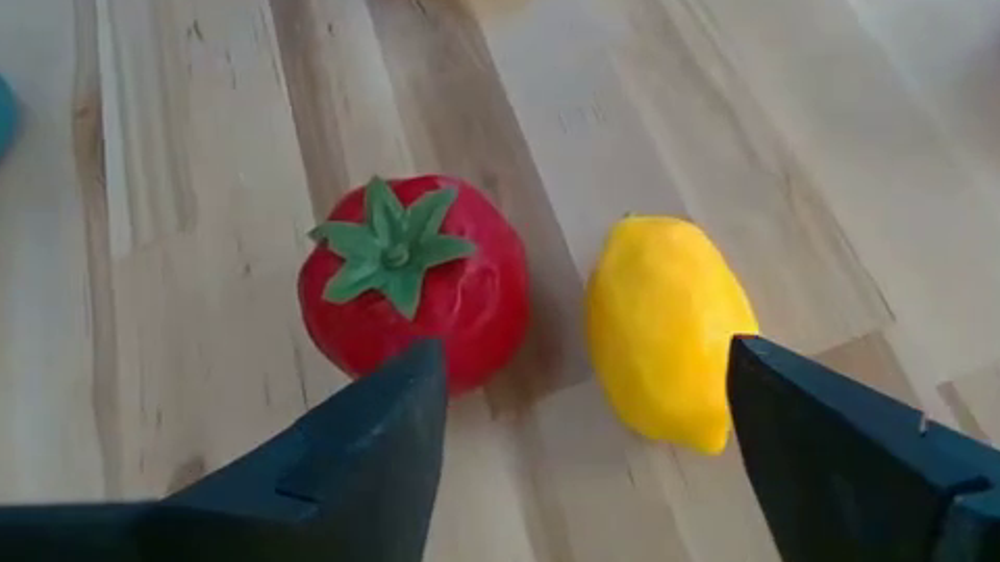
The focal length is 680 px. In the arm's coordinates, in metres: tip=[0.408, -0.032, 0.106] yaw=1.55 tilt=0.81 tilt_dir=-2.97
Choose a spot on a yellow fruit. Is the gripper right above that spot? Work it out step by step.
Yellow fruit: at (669, 329)
Going straight down, the gripper lands at: (643, 455)
Offset right in the picture ≈ 0.011 m
Offset up in the picture ≈ 0.026 m
Picture right, in the arm's axes = (cos(yaw), sin(yaw)) = (cos(1.55), sin(1.55)) = (0.021, 1.000)
Picture up, in the arm's axes = (-sin(yaw), cos(yaw)) = (-1.000, 0.021)
Move = offset right × picture right + offset up × picture up = 0.011 × (0.021, 1.000) + 0.026 × (-1.000, 0.021) = (-0.026, 0.012) m
Goal = tip + move = (0.408, -0.032) + (-0.026, 0.012) = (0.382, -0.020) m
Length of the move = √((-0.026)² + 0.012²) = 0.029 m
Lined up (within 0.02 m)? 0.029 ≥ 0.02, so no
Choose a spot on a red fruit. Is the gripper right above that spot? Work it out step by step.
Red fruit: at (417, 279)
Going straight down, the gripper lands at: (643, 455)
Offset right in the picture ≈ -0.052 m
Offset up in the picture ≈ 0.037 m
Picture right, in the arm's axes = (cos(yaw), sin(yaw)) = (cos(1.55), sin(1.55)) = (0.021, 1.000)
Picture up, in the arm's axes = (-sin(yaw), cos(yaw)) = (-1.000, 0.021)
Move = offset right × picture right + offset up × picture up = -0.052 × (0.021, 1.000) + 0.037 × (-1.000, 0.021) = (-0.038, -0.051) m
Goal = tip + move = (0.408, -0.032) + (-0.038, -0.051) = (0.370, -0.083) m
Length of the move = √((-0.038)² + (-0.051)²) = 0.064 m
Lined up (within 0.02 m)? 0.064 ≥ 0.02, so no
